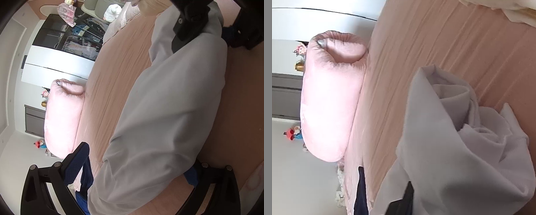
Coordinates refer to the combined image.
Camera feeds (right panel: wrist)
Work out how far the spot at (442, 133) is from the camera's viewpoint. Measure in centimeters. 7.4 centimeters
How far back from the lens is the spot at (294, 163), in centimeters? 218.8 centimeters
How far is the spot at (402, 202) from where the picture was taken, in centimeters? 8.3 centimeters
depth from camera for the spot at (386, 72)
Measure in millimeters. 453 millimeters
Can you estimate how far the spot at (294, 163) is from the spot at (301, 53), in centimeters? 147.8 centimeters
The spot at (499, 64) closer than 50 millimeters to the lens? no
